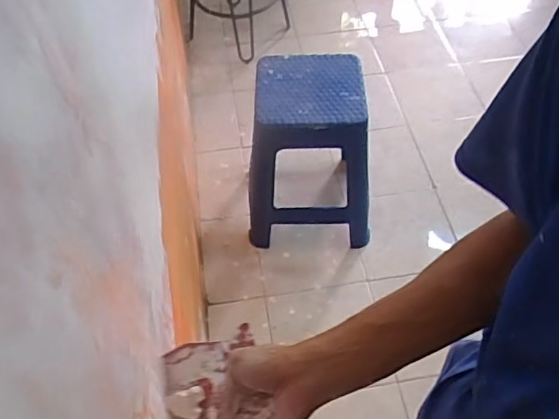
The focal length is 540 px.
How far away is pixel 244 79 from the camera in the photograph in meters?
2.12

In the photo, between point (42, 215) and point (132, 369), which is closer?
point (42, 215)

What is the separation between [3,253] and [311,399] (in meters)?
0.28

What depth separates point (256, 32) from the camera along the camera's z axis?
2.22m

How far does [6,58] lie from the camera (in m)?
0.30

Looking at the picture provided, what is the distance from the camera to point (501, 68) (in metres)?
2.26

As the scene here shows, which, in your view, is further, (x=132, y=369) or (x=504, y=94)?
(x=132, y=369)

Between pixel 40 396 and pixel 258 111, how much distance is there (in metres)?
1.09

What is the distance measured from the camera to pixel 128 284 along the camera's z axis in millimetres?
533

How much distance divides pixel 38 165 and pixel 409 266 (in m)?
1.38

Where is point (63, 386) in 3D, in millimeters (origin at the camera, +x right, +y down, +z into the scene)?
(-134, 110, 336)

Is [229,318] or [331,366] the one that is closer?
[331,366]

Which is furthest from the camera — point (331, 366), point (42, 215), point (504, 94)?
point (331, 366)

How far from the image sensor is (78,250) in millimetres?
394

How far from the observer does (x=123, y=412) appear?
45.4cm

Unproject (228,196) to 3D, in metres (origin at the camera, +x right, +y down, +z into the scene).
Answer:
(-0.167, -0.041, 1.773)

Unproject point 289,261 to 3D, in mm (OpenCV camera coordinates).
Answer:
(29, 152, 1598)

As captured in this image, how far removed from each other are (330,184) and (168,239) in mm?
559

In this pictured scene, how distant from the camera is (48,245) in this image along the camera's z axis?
0.33 meters

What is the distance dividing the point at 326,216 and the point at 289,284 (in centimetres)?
22.5

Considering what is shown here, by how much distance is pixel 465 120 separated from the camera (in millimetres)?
2009

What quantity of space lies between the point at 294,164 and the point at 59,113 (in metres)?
1.45

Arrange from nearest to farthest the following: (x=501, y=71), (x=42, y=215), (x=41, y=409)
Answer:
1. (x=41, y=409)
2. (x=42, y=215)
3. (x=501, y=71)
